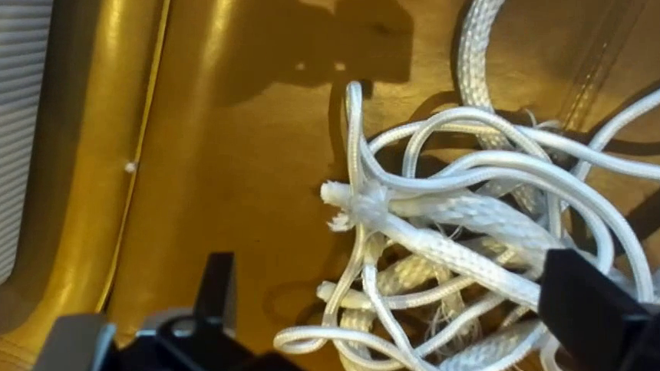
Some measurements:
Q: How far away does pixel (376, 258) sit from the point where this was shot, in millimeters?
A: The depth is 322 mm.
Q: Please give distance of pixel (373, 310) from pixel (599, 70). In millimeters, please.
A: approx 172 mm
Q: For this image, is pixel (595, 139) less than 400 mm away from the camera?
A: Yes
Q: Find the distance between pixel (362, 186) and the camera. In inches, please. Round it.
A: About 12 in from the camera.
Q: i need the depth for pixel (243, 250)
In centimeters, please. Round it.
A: Its depth is about 34 cm.
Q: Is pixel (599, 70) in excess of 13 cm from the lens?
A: Yes
